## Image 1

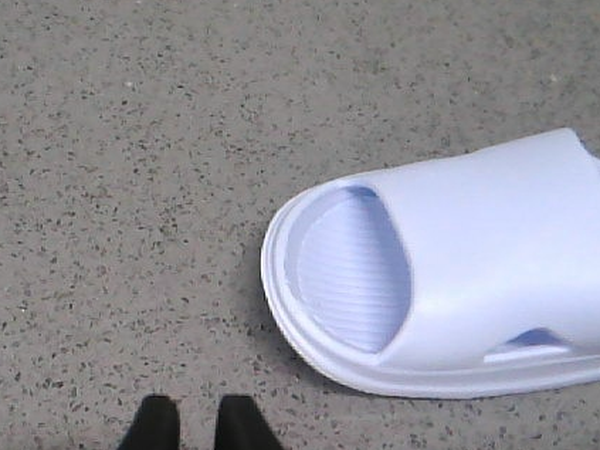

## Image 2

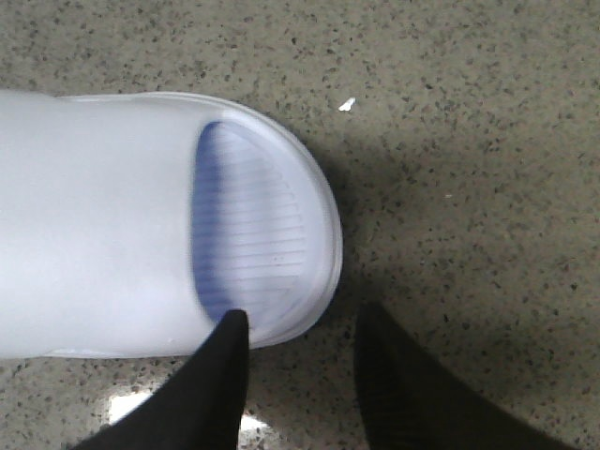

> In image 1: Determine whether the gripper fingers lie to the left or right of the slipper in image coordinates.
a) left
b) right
a
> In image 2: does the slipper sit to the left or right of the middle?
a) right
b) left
b
